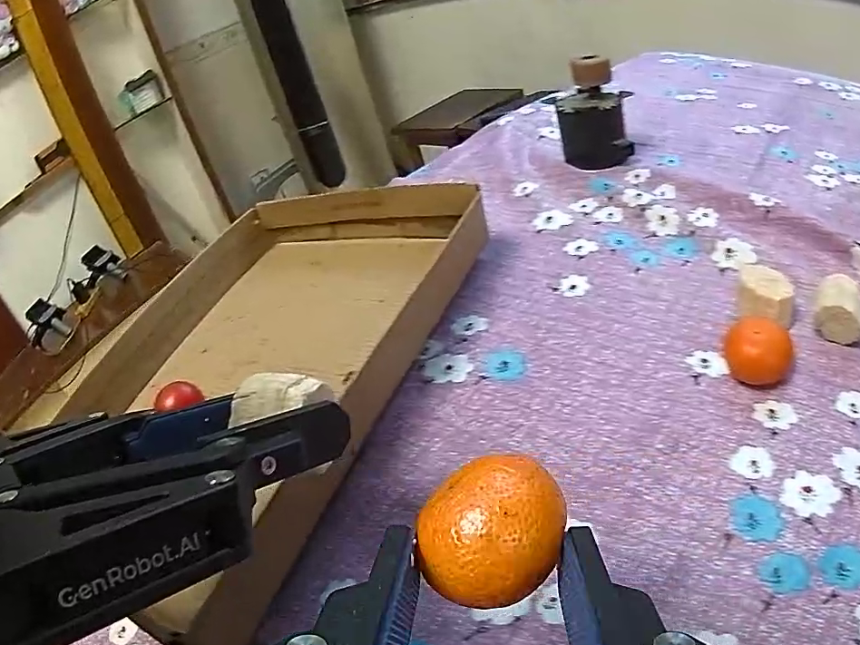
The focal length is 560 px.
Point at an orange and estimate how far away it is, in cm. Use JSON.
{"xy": [487, 532], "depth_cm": 10.9}
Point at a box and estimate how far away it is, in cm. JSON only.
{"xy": [336, 287], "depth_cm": 35.4}
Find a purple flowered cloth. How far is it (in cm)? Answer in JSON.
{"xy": [769, 536], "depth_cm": 18.6}
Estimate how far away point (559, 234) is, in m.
0.363
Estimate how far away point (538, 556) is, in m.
0.111
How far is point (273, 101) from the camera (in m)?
1.712
